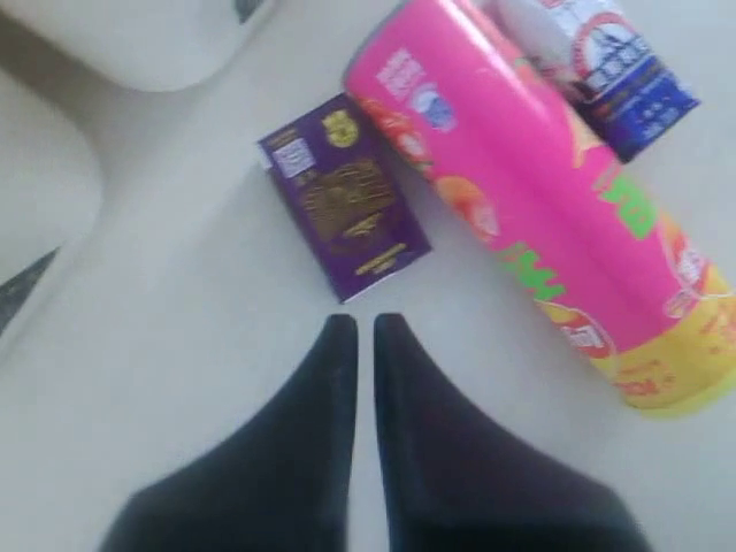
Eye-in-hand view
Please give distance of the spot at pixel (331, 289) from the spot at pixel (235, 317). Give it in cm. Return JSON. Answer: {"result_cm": 5.1}
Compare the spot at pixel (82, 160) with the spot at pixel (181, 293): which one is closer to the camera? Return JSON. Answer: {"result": "spot at pixel (82, 160)"}
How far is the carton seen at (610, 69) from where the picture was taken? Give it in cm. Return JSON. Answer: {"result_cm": 25.1}
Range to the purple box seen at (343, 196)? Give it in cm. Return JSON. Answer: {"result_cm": 26.1}
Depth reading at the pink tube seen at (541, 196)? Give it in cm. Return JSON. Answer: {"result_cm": 23.3}
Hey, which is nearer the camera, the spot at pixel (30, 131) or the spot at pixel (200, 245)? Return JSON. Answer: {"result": "spot at pixel (30, 131)"}
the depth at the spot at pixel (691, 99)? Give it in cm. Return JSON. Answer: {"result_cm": 25.6}
